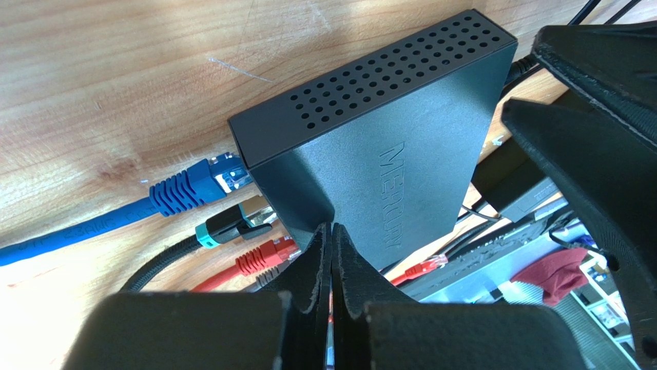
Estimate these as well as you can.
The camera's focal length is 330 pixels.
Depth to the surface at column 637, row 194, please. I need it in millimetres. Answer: The depth is 129 mm.
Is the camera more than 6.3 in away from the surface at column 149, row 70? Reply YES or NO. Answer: NO
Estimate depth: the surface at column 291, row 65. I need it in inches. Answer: Depth: 4.3 in.
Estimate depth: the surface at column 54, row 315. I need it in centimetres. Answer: Around 15.5 cm.
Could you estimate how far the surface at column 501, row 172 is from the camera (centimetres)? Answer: It's 22.4 cm away.
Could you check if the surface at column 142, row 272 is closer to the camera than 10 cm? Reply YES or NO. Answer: NO
